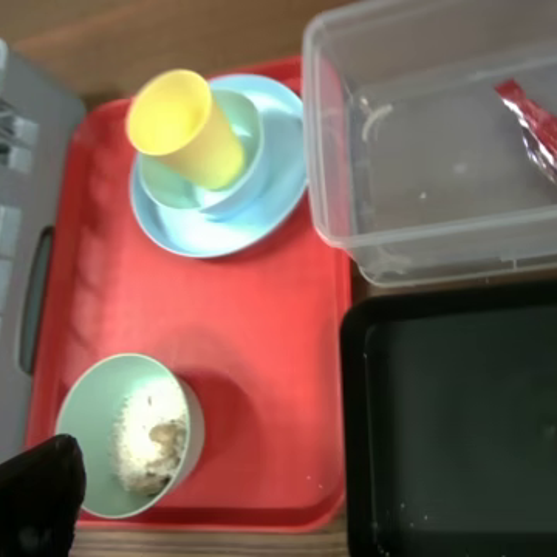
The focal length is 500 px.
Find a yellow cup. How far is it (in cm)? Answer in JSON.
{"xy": [178, 129], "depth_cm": 39.8}
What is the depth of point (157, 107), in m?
0.40
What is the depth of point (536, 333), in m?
0.35
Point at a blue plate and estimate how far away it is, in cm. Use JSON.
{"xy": [184, 232], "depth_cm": 46.0}
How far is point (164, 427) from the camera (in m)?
0.40
